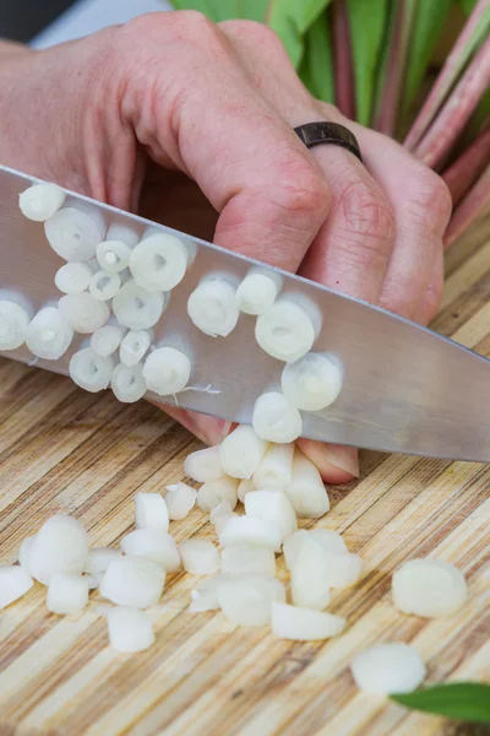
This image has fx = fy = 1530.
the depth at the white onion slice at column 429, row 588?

~306 millimetres.

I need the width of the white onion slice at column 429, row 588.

~15 millimetres.

